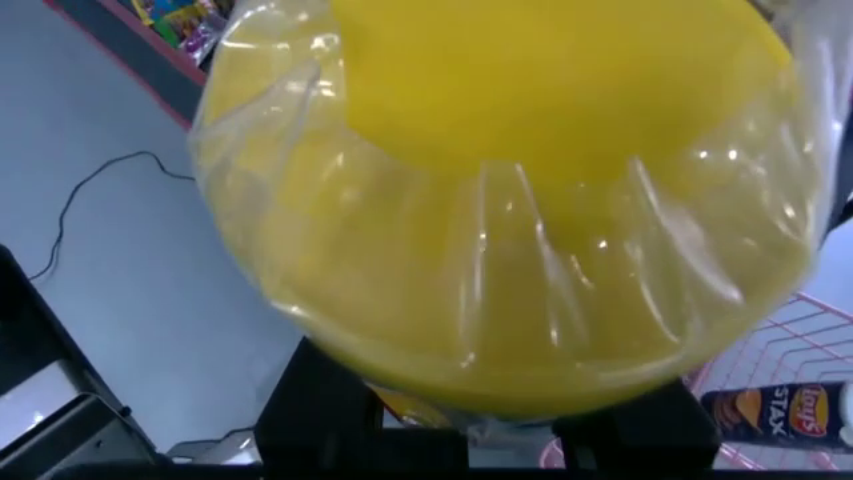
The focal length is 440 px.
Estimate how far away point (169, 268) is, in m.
1.410
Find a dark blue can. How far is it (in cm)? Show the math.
Pixel: (787, 410)
Edges: (776, 386), (776, 446)
Size in pixels = 446 - 386 = 60 px
Actual size ≈ 6.1 cm
Distance from the camera = focal length * actual size / size in pixels = 440 * 6.1 / 60 = 44.7 cm
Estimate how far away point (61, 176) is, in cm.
155.9
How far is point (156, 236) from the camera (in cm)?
145.7
